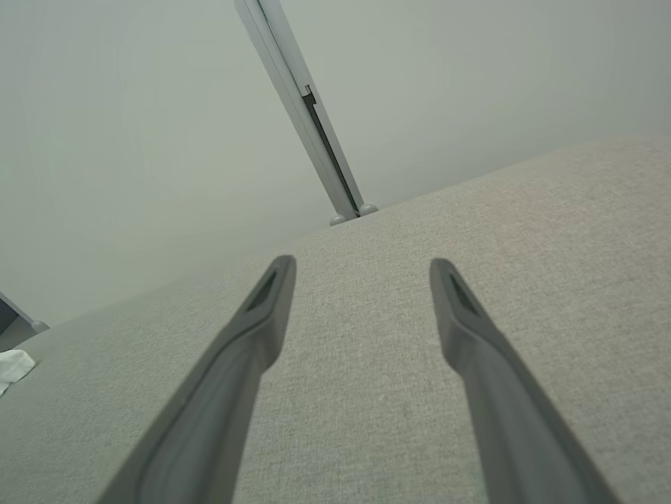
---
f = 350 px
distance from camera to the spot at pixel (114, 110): 0.675 m
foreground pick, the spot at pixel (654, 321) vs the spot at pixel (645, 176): the spot at pixel (654, 321)
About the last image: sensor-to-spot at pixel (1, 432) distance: 0.364 m
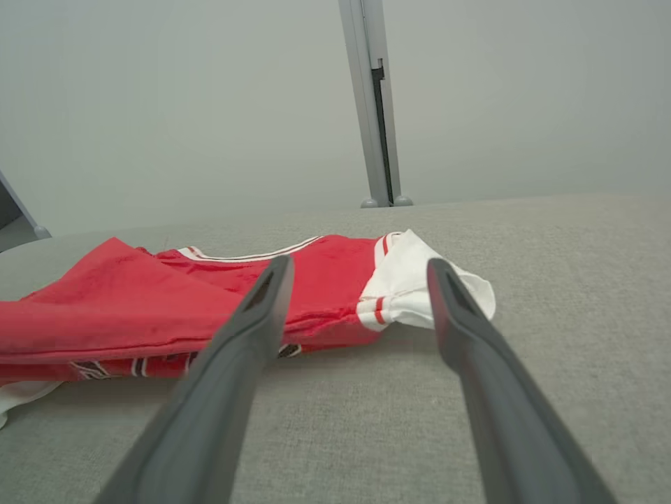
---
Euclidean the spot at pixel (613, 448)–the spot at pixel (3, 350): 0.343 m
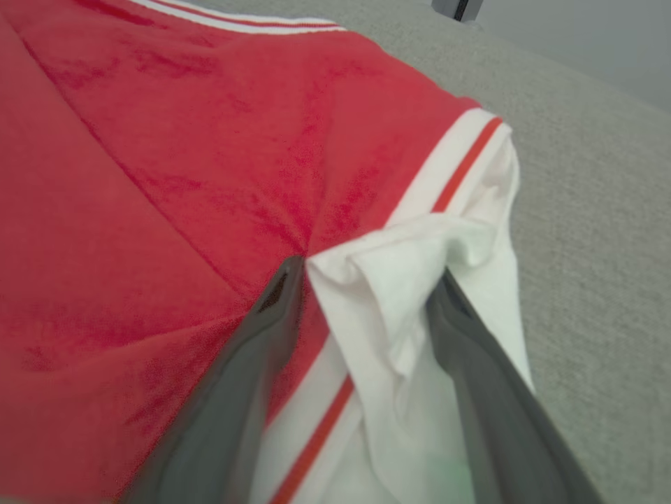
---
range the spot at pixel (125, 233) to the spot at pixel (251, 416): 0.066 m
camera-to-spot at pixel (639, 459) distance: 0.083 m
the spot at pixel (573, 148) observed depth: 0.147 m
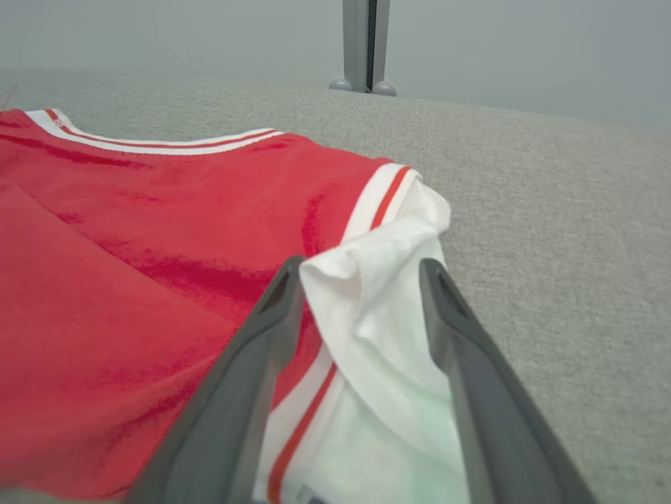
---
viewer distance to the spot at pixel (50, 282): 0.135 m
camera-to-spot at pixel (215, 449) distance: 0.060 m
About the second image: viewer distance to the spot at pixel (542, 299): 0.229 m
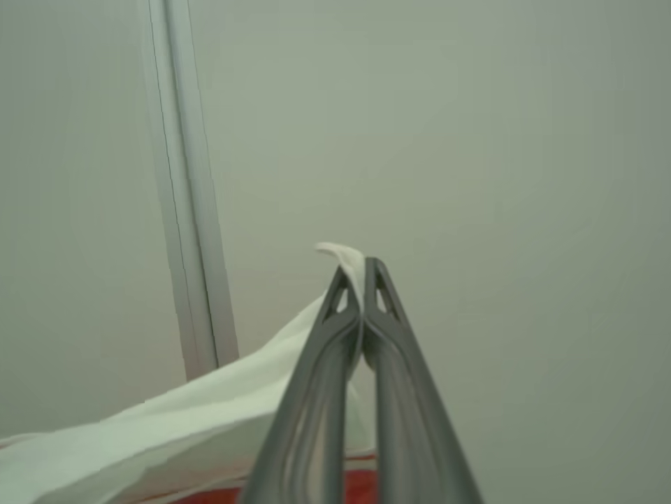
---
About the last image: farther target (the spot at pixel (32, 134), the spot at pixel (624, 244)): the spot at pixel (32, 134)
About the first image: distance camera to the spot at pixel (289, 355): 0.267 m
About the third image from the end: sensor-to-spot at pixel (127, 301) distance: 0.092 m
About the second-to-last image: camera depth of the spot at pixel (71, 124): 0.234 m
